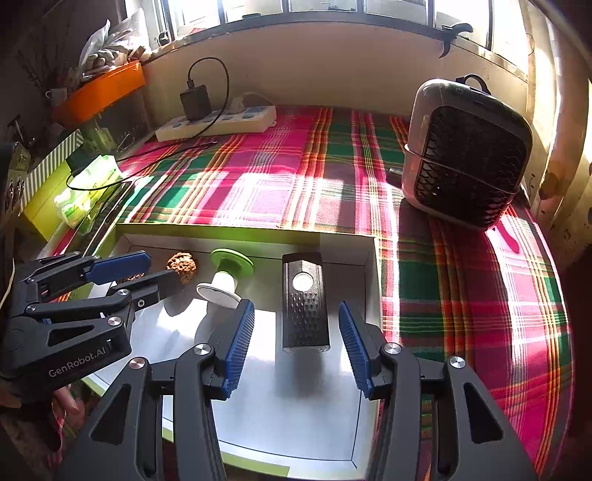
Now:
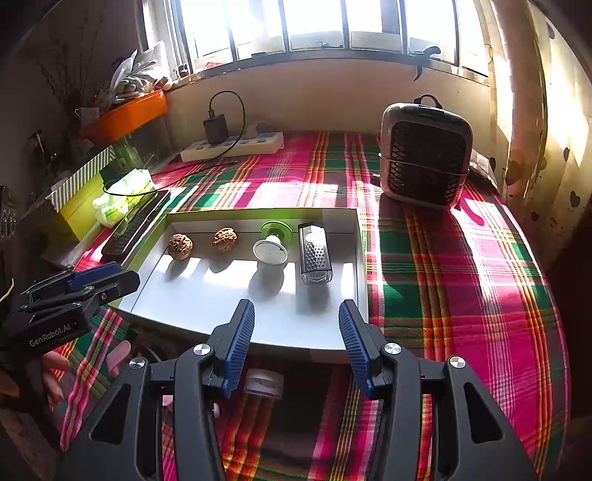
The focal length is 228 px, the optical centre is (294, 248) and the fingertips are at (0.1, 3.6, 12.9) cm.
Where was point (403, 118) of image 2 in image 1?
[449, 102]
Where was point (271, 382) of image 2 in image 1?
out of view
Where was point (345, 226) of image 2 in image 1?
[352, 257]
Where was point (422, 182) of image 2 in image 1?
[459, 193]
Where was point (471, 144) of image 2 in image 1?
[529, 154]
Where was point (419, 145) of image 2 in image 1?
[463, 143]
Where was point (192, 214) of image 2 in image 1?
[143, 225]
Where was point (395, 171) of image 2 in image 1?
[427, 175]
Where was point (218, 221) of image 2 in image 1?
[175, 237]
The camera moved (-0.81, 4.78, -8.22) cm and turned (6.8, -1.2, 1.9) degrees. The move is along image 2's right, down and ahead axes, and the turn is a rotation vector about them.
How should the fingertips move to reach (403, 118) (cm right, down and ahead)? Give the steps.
Same point in image 1: (449, 102)
Lens distortion: too large to triangulate
Depth ~ 20.6 cm
Right of the camera ~ 12.4 cm
Down from the camera ~ -14.7 cm
From the fingertips = (right, down, depth) - fingertips = (12.4, -14.7, 20.6) - (0.1, 3.6, 12.9) = (12.3, -18.3, 7.7) cm
Would closing now pinch that exact spot? no
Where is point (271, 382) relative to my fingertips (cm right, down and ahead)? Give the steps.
Same point in image 1: out of view, so can't triangulate
Depth ~ 13.2 cm
Right of the camera ~ -1.5 cm
Down from the camera ~ 8.9 cm
From the fingertips = (right, down, depth) - fingertips = (-1.5, 8.9, 13.2) - (0.1, 3.6, 12.9) = (-1.6, 5.3, 0.3) cm
Would closing now pinch that exact spot? no
